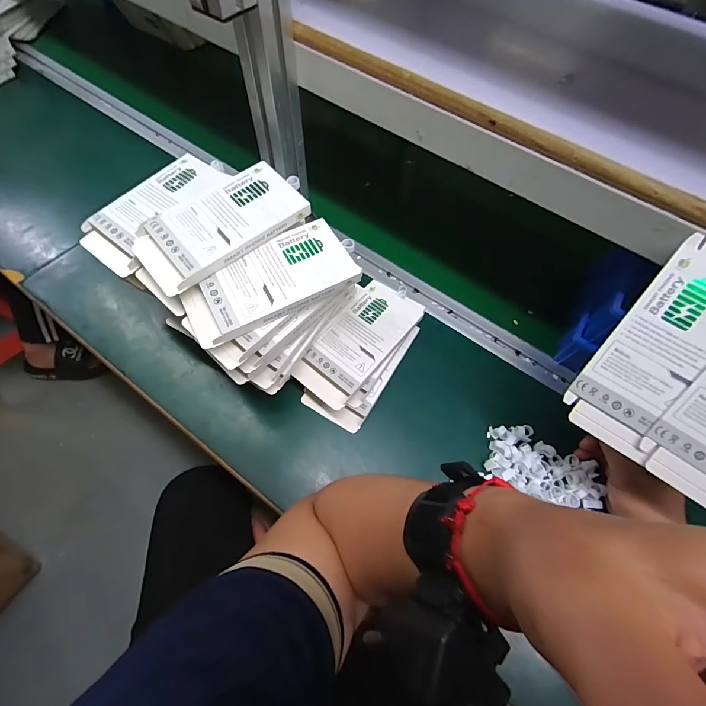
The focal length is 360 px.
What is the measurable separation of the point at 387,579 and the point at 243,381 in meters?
0.204

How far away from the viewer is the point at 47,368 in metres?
1.090

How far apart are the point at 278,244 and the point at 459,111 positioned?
196 millimetres

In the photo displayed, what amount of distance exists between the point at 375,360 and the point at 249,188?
0.215 meters

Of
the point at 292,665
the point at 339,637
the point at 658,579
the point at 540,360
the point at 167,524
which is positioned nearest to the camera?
the point at 658,579

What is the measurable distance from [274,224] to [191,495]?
486mm

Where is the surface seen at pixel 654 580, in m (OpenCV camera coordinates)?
(0.073, 0.055, 0.086)

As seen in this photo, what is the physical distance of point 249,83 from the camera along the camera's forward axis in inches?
14.56

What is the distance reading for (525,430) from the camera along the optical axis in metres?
0.403

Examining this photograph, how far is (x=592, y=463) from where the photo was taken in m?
0.380

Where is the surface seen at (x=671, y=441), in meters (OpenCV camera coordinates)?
(0.241, 0.067, 0.269)

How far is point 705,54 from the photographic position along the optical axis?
39.0 cm

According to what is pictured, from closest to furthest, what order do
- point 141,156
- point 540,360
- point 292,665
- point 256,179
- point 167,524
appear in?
point 292,665
point 256,179
point 540,360
point 167,524
point 141,156

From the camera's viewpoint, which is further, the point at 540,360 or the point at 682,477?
the point at 540,360

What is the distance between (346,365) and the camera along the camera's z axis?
38.8cm

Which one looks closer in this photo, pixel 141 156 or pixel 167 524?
pixel 167 524

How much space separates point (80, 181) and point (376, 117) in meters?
0.557

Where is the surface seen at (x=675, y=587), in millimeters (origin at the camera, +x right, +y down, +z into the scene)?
(77, 56, 85)

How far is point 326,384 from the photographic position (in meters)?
0.392

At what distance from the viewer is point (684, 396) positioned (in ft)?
0.877

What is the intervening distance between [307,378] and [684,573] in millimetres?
336

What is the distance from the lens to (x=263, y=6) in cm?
30.6
